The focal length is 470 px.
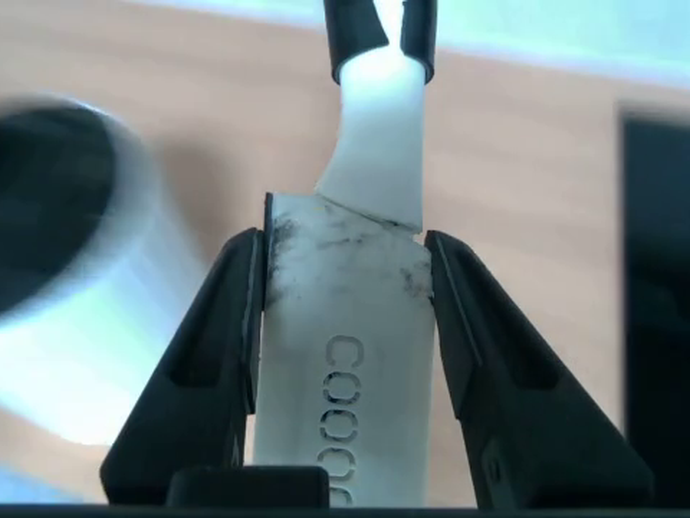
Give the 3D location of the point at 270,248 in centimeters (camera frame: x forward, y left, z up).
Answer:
(13.1, 2.1, 0.3)

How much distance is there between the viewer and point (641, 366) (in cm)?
40.5

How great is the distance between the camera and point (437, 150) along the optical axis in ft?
1.76

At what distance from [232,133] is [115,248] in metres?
0.35

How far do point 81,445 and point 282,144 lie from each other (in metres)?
0.36

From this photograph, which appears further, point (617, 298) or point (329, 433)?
point (617, 298)

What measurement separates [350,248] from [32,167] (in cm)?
22.8

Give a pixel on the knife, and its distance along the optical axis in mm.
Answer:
[348, 311], 125 mm

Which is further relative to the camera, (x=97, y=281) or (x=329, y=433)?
(x=97, y=281)

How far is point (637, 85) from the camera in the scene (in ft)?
1.90

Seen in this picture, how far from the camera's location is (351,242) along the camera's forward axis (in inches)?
5.21

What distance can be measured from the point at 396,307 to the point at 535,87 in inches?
22.36

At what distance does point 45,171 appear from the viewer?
0.844 feet

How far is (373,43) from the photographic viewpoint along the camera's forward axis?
0.484 feet

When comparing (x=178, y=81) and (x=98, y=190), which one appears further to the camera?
(x=178, y=81)

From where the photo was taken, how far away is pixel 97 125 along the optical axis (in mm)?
273

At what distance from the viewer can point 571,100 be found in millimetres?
587

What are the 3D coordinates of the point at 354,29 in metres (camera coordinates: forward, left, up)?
(0.148, -0.003, 0.073)
